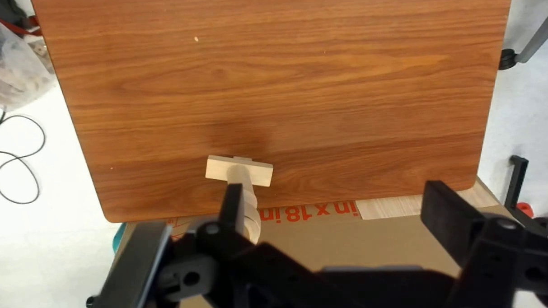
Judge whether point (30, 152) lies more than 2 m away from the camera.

No.

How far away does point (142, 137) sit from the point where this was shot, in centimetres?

Around 47.4 cm.

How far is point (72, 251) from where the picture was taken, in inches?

Around 55.9 in.

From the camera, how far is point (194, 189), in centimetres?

Around 51.1 cm.

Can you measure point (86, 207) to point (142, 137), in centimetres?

Around 105.8 cm.

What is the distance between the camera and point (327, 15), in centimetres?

Around 41.9 cm.

